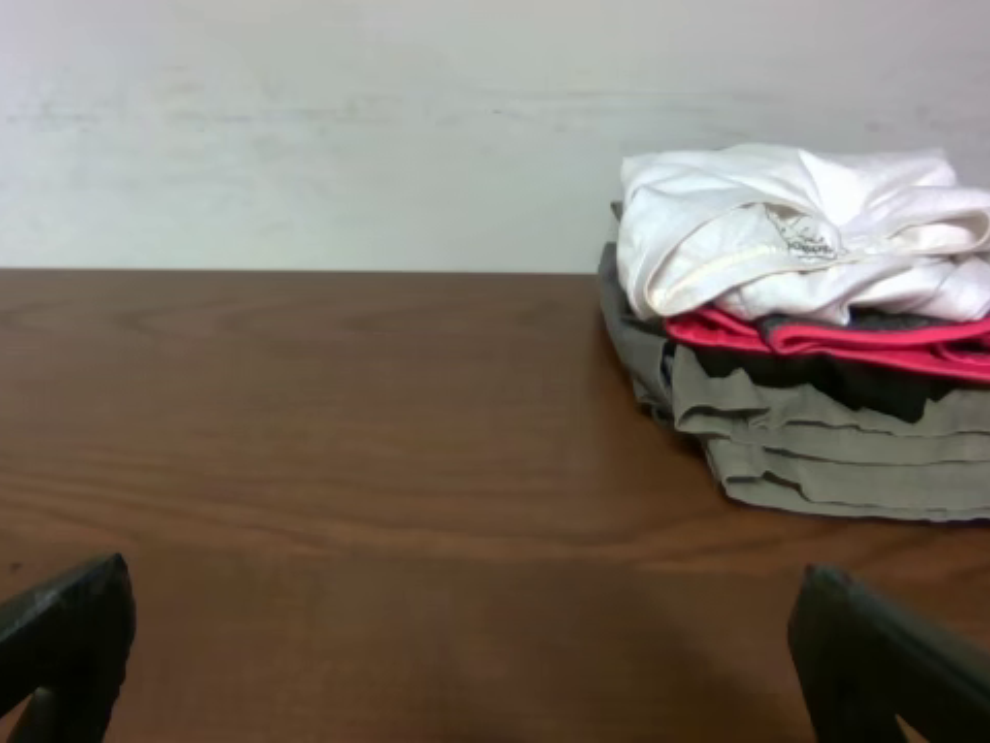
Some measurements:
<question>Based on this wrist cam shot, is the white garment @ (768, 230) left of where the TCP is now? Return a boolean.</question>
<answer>false</answer>
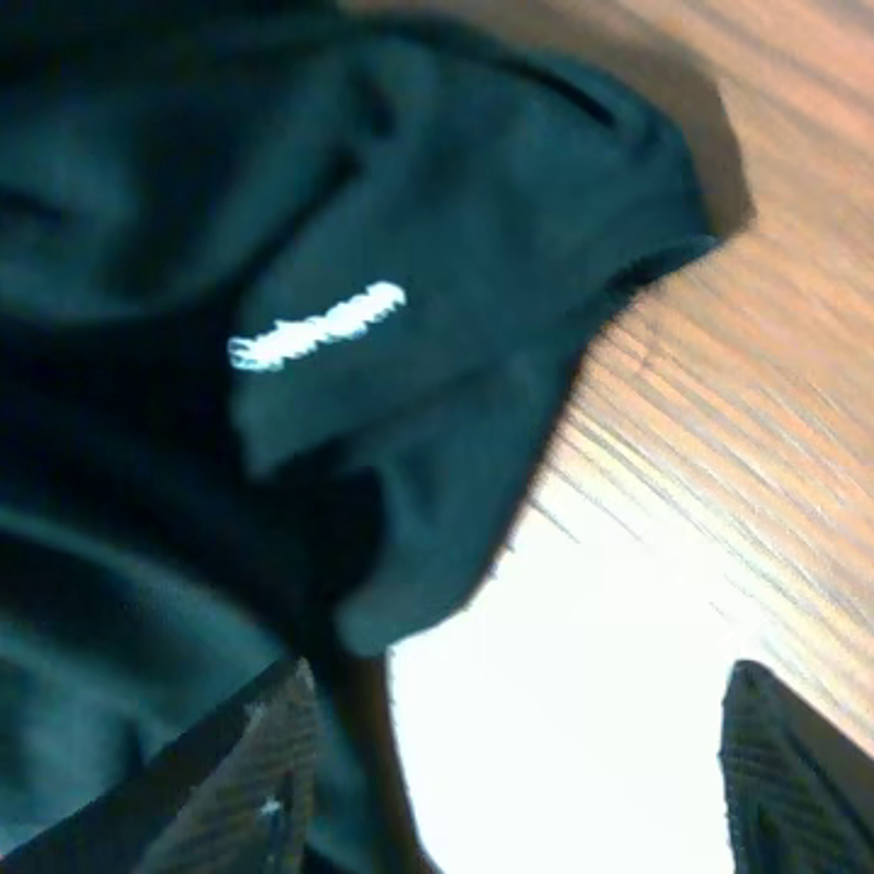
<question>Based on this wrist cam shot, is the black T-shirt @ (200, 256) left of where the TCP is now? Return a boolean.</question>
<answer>true</answer>
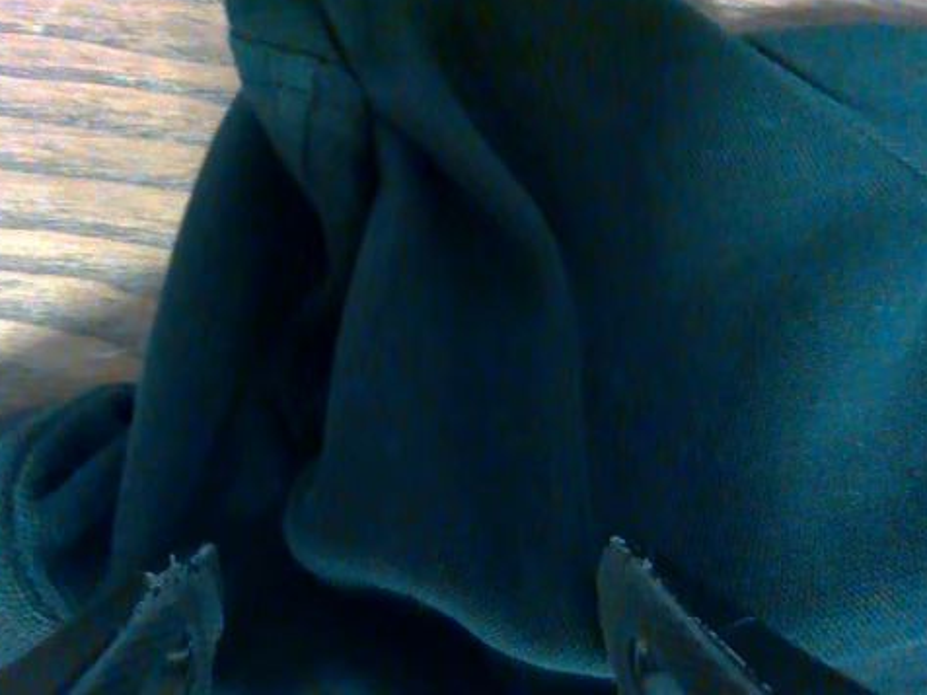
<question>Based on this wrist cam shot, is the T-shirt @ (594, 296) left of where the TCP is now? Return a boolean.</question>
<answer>false</answer>
